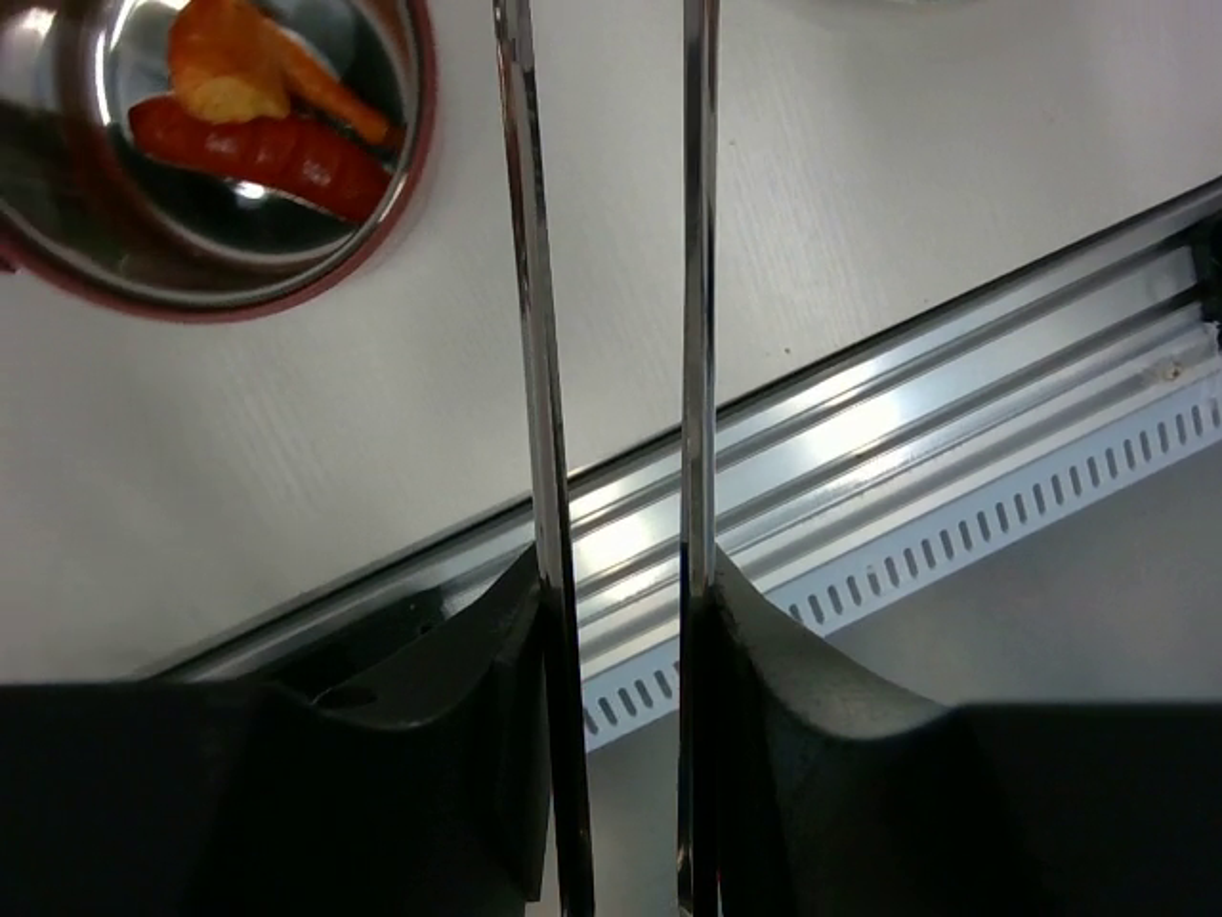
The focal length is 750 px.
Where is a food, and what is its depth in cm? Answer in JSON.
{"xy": [226, 77], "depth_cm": 24.4}
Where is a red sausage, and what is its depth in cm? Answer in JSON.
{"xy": [298, 157], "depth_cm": 26.5}
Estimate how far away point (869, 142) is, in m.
0.332
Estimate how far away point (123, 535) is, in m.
0.323
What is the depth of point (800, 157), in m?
0.328
